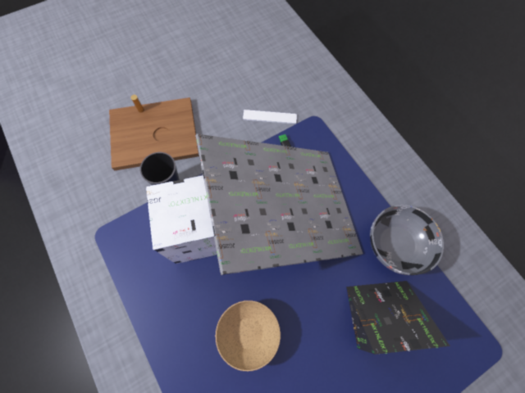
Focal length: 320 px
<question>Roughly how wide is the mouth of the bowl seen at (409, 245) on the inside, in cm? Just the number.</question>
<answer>9.6</answer>
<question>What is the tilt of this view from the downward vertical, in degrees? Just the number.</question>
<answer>21</answer>
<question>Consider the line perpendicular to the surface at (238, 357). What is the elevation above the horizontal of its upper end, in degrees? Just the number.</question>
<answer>41</answer>
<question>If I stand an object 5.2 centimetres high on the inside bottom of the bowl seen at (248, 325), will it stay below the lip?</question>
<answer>nope</answer>
